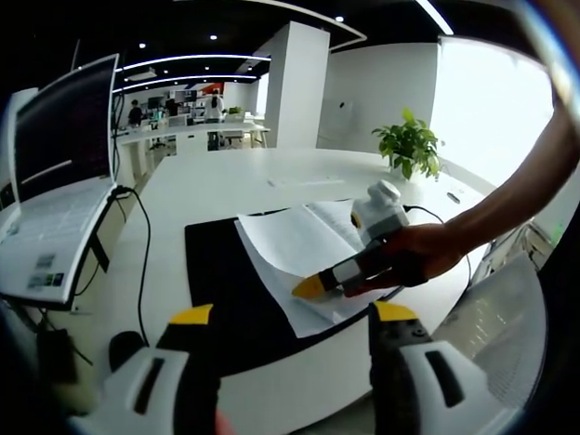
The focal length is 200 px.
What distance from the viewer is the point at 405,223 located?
0.22 metres

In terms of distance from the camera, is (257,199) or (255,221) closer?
(255,221)

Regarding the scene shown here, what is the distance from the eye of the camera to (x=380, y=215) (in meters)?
0.23

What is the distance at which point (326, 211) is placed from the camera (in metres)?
0.47

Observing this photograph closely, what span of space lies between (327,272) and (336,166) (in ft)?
2.54

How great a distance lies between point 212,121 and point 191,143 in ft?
7.91

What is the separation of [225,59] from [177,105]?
2.43 meters

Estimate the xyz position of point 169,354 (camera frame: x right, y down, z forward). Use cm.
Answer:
(-4.5, 5.2, 5.0)

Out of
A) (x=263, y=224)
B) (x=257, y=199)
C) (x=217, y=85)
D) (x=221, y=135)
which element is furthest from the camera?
(x=217, y=85)

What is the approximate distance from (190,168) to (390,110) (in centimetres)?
288.4

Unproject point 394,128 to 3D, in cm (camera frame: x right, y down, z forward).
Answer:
(53.6, -45.6, 82.9)

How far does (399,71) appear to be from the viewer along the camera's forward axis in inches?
78.16

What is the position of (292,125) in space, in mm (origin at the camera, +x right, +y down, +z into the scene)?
(34, -1425, 2819)

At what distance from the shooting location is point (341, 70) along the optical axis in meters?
2.94

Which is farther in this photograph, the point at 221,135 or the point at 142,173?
the point at 221,135

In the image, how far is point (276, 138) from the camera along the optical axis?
283.5 cm

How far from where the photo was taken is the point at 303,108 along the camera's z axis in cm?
273.0

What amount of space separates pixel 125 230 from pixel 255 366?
0.42 metres

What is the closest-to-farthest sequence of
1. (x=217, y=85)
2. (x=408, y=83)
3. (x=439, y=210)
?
1. (x=439, y=210)
2. (x=408, y=83)
3. (x=217, y=85)

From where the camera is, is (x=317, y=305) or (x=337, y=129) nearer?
(x=317, y=305)

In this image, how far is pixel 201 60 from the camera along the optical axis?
4038 mm

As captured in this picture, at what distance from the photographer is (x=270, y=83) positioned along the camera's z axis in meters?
2.67

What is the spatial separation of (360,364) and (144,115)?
6035 mm
